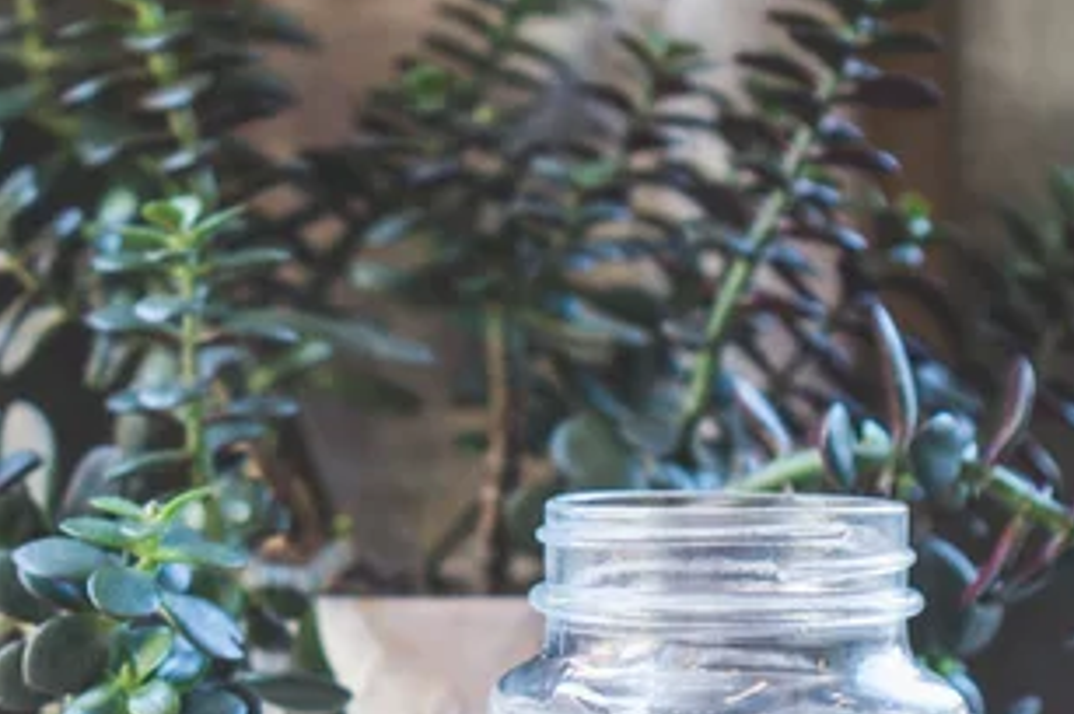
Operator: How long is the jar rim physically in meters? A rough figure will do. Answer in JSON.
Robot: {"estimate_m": 0.07}
